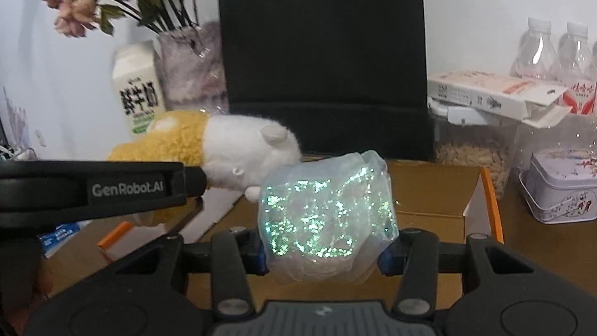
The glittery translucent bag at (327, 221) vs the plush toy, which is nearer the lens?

glittery translucent bag

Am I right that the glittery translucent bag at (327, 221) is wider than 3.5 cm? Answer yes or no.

yes

